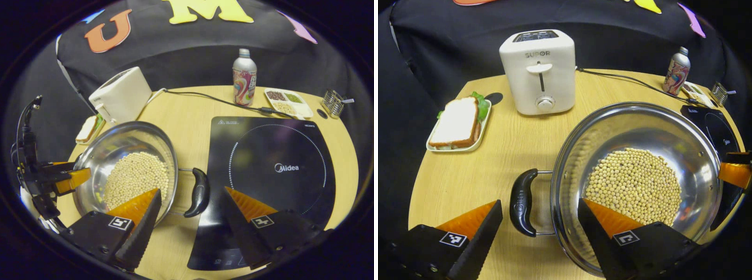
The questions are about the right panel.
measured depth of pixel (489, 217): 0.097 m
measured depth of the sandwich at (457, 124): 0.227 m
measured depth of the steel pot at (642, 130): 0.222 m
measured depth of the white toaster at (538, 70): 0.196 m
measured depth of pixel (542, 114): 0.300 m
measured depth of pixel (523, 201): 0.125 m
